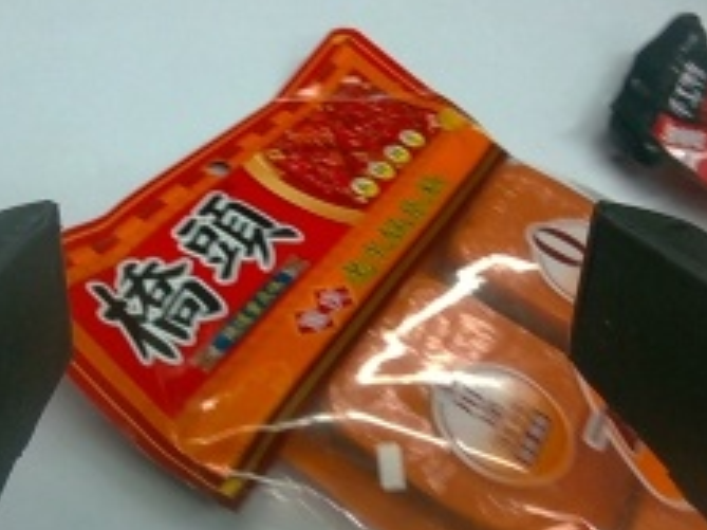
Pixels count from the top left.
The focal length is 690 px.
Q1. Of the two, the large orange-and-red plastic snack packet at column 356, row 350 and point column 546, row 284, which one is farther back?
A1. Of the pair the large orange-and-red plastic snack packet at column 356, row 350 and point column 546, row 284, the one farther out is point column 546, row 284.

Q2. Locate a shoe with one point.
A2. I can't see the shoe here.

